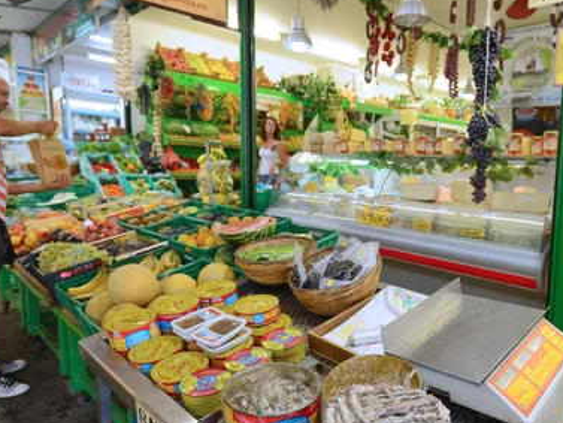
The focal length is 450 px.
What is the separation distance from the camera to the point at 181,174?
6495 millimetres

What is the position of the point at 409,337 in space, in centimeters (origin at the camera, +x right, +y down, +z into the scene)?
(33, 32, 108)

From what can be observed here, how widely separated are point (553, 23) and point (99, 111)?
12.6m

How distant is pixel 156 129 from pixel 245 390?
19.6 feet

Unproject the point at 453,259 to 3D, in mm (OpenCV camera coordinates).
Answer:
(1048, 292, 2595)

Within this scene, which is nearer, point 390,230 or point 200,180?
point 390,230

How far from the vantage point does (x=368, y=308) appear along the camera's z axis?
4.87ft

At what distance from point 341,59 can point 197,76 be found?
3.72m

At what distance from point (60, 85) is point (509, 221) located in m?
11.0

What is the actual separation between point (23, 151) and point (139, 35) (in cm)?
237

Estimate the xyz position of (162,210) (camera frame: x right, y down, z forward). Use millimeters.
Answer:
(-979, -6, 3880)

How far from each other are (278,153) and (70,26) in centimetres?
558

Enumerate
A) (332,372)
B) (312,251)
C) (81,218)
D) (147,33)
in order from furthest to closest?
(147,33)
(81,218)
(312,251)
(332,372)

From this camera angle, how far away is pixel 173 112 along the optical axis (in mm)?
6623

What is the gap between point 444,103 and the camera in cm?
767

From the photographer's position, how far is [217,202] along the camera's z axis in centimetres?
442

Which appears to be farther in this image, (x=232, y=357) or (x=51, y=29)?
(x=51, y=29)

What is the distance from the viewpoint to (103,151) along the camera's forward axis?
6.18 metres

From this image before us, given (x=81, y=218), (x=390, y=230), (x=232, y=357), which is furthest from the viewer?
(x=81, y=218)

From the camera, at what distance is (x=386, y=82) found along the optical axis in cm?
1237

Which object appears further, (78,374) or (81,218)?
(81,218)

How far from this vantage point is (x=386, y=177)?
3580mm

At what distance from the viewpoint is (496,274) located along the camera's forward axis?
240cm
